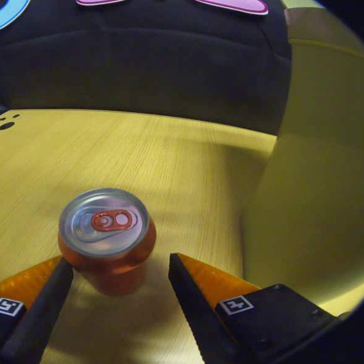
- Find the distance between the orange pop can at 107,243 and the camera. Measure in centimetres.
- 9.6 centimetres
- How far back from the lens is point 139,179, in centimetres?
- 29.7 centimetres
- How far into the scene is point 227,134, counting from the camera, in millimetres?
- 455 millimetres
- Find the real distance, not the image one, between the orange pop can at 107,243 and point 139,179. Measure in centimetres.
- 20.7 centimetres
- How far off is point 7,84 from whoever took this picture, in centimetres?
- 34.7 centimetres
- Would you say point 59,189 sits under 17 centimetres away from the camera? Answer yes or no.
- No
